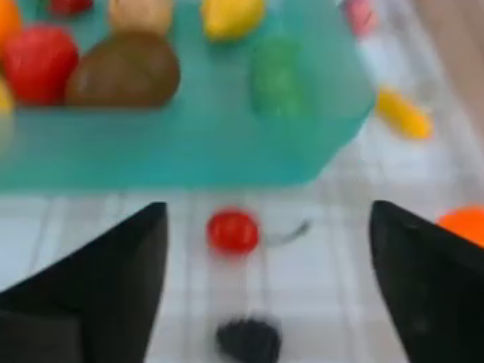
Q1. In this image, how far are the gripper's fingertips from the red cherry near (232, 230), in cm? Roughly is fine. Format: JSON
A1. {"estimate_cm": 10}

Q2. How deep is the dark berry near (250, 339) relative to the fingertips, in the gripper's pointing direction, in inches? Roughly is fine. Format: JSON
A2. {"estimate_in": 2}

